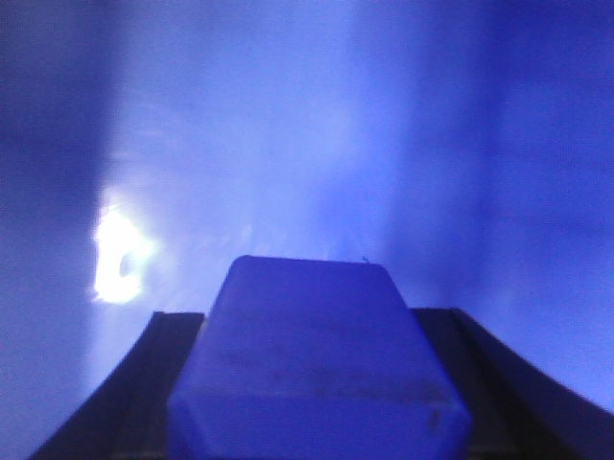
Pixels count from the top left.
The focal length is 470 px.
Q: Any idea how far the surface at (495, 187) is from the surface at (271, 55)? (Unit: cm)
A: ~9.9 cm
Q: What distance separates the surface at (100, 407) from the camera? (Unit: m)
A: ~0.079 m
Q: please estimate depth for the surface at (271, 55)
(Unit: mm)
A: ~173 mm
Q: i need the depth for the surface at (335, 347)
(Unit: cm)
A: ~8.0 cm
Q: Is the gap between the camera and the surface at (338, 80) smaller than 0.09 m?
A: No
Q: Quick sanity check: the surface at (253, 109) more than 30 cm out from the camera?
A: No
